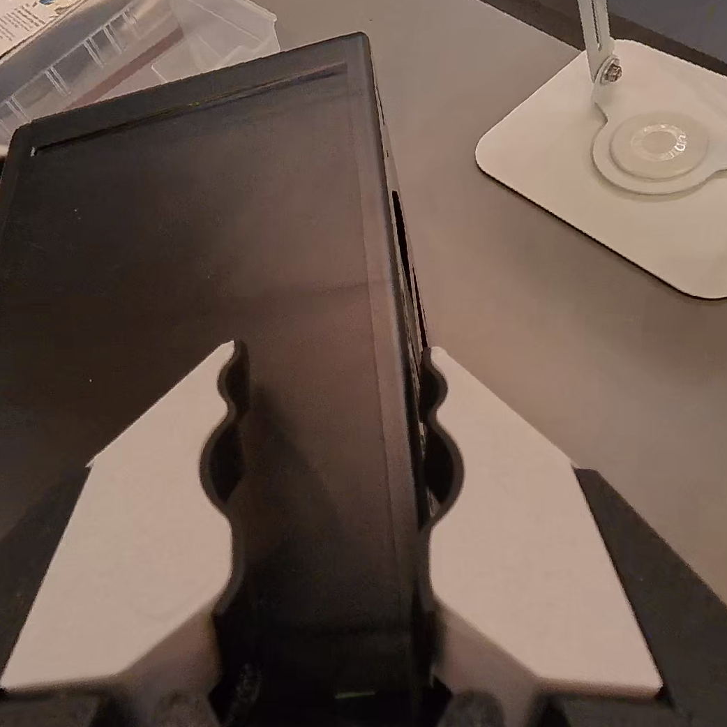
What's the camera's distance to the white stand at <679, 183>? Approximately 41.2 cm.
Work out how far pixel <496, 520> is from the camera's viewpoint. Approximately 8.3 cm.
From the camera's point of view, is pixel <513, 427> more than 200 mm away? No.
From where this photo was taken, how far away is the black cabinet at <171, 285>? Approximately 18.4 cm.
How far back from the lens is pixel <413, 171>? Approximately 48.1 cm.
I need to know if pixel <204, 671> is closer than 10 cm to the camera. Yes.
